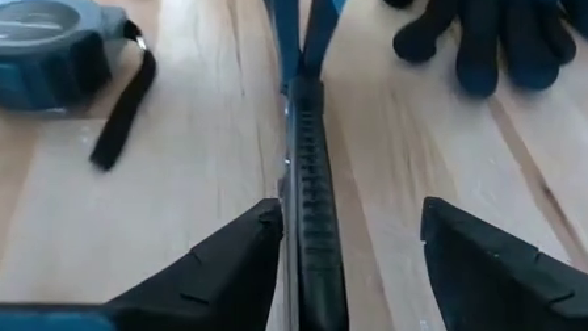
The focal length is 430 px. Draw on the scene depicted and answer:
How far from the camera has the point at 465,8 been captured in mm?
245

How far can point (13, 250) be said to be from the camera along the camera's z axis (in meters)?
0.15

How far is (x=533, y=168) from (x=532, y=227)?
0.03 metres

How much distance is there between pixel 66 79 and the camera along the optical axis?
17.7 cm

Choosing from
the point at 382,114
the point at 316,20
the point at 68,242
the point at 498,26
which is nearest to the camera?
the point at 68,242

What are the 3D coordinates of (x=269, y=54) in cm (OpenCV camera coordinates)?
(-1.3, -6.0, 22.7)

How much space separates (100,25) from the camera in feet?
0.61

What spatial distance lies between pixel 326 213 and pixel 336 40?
158 mm

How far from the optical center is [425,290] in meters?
0.15

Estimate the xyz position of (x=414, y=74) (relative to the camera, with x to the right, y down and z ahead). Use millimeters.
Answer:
(65, -49, 225)

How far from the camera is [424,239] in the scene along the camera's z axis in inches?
4.09

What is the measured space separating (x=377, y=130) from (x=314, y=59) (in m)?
0.04

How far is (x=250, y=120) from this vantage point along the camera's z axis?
19.8 cm

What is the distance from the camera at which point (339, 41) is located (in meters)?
0.24

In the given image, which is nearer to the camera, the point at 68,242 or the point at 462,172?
the point at 68,242

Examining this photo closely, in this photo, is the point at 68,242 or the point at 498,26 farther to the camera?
the point at 498,26

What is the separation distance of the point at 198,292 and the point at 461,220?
5.7 cm

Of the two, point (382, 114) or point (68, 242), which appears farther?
point (382, 114)

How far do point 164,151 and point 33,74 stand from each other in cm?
5.8

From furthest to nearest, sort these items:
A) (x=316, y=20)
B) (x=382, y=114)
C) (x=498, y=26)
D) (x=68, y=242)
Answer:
(x=498, y=26) → (x=382, y=114) → (x=316, y=20) → (x=68, y=242)

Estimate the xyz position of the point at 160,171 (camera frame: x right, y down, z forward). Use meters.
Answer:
(-0.055, 0.002, 0.179)

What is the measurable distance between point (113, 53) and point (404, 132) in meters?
0.14

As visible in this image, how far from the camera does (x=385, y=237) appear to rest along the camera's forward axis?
6.53 inches
